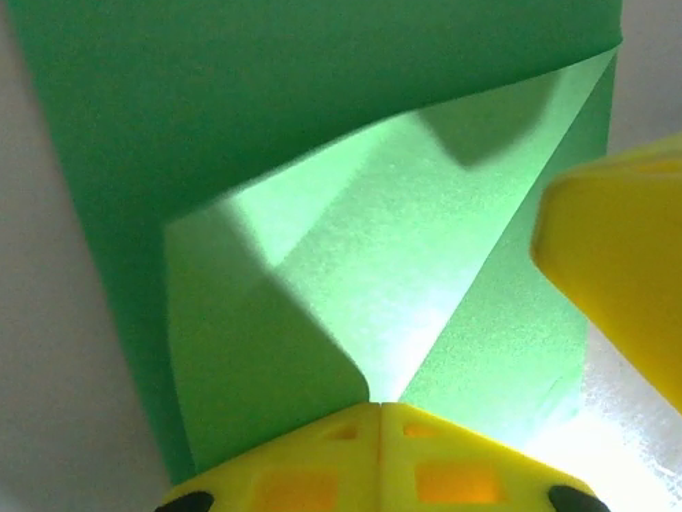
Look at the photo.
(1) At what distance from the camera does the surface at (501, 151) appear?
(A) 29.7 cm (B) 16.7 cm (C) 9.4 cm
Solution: (C) 9.4 cm
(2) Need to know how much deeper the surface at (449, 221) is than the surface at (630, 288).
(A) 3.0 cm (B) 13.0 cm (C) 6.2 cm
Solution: (A) 3.0 cm
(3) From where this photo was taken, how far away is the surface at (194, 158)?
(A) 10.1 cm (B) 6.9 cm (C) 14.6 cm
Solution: (B) 6.9 cm
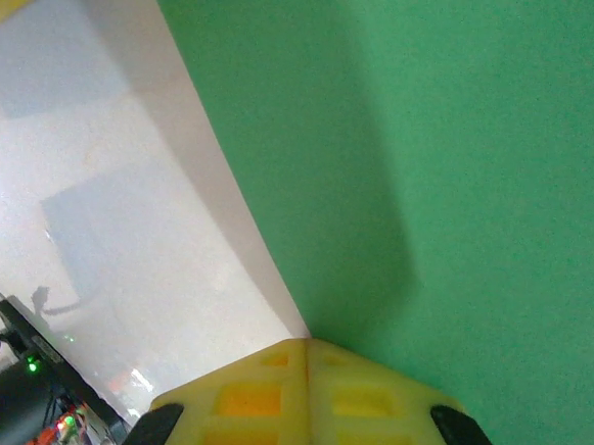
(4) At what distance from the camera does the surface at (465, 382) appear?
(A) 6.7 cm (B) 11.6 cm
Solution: (A) 6.7 cm
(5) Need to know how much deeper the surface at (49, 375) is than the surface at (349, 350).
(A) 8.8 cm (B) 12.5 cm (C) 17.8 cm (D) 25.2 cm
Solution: (D) 25.2 cm
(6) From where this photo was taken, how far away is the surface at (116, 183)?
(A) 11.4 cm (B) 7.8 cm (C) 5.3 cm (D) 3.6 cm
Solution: (A) 11.4 cm
